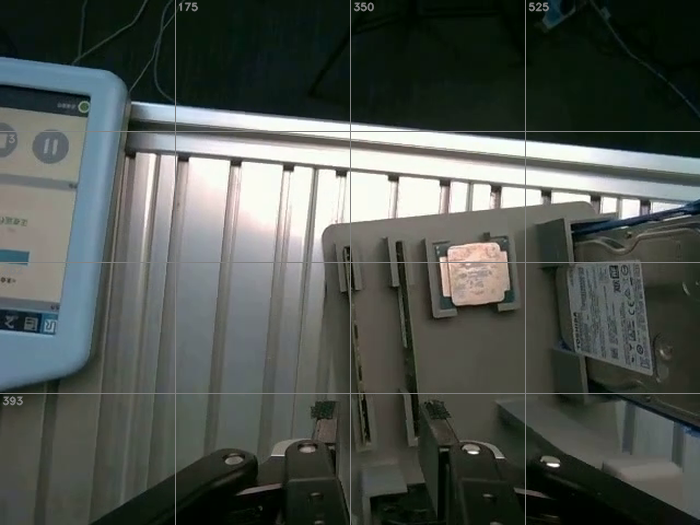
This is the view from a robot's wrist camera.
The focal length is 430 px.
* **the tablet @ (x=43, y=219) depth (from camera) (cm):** 28.8
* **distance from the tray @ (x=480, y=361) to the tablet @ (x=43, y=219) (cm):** 32.2
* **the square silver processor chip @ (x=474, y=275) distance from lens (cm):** 30.7
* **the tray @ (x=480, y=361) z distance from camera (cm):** 31.8
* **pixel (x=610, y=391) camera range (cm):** 26.5
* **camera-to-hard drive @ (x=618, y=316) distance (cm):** 24.8
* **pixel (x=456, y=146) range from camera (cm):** 33.2
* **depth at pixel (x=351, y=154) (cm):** 33.1
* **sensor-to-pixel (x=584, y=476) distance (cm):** 9.2
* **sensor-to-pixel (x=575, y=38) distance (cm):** 120.3
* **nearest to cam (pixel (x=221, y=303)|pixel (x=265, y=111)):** pixel (x=221, y=303)
